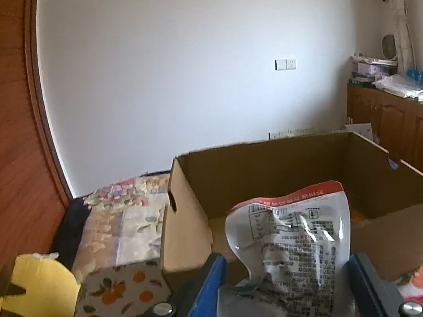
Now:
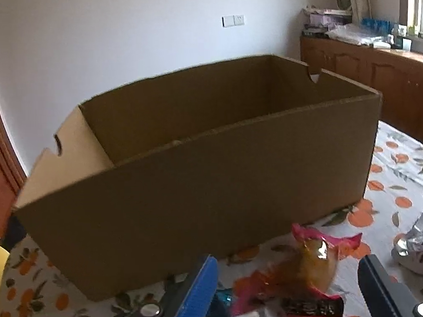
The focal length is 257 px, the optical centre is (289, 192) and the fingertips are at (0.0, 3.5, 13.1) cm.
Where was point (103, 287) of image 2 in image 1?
out of view
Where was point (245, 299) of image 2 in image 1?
out of view
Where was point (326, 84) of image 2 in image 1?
[402, 172]
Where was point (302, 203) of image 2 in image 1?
[381, 268]
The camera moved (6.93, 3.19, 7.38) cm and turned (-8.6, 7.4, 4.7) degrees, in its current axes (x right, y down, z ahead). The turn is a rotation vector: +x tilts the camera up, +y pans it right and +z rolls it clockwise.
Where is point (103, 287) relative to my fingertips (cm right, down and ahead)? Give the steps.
Same point in image 1: out of view, so can't triangulate
Depth ≈ 17.0 cm
Right of the camera ≈ -16.3 cm
Down from the camera ≈ 8.3 cm
From the fingertips = (right, down, depth) − fingertips = (-16.3, 8.3, 17.0) − (0.0, 3.5, 13.1) = (-16.3, 4.8, 3.9) cm
If I closed now, would that point be between the fingertips? no
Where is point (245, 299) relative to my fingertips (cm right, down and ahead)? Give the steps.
Same point in image 1: out of view, so can't triangulate
Depth ≈ 18.0 cm
Right of the camera ≈ -3.3 cm
Down from the camera ≈ 8.0 cm
From the fingertips = (right, down, depth) − fingertips = (-3.3, 8.0, 18.0) − (0.0, 3.5, 13.1) = (-3.3, 4.5, 4.9) cm
If I closed now, would that point be between the fingertips? no
